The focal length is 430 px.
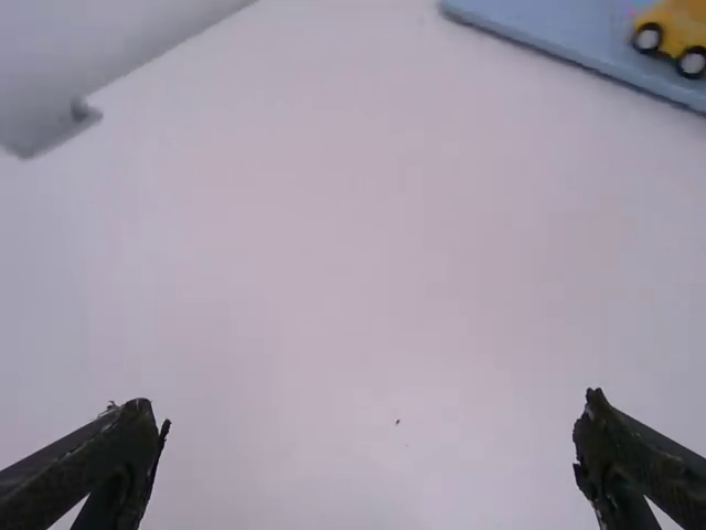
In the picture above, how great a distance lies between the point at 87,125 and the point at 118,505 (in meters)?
0.331

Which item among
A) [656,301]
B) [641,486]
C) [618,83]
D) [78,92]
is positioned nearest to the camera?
[641,486]

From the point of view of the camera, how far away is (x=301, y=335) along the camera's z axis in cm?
24.1

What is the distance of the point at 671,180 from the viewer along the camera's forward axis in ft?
1.094

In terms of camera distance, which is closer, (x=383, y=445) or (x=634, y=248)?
(x=383, y=445)

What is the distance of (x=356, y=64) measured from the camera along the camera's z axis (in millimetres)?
389

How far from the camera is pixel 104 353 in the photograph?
0.228 m

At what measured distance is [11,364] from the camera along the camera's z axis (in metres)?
0.221

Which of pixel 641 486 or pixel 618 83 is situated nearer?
pixel 641 486

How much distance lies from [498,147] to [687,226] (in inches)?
5.79

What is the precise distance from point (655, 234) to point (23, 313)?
404mm

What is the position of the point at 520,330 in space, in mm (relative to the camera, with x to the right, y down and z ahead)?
(92, 36, 252)

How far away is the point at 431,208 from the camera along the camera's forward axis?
0.300 m

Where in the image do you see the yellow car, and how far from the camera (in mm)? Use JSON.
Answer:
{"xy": [670, 31], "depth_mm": 407}

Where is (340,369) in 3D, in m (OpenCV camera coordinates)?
(-0.012, 0.054, 0.232)

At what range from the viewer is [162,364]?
0.227 metres

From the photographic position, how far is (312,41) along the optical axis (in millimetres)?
406

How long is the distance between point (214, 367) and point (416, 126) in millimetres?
239
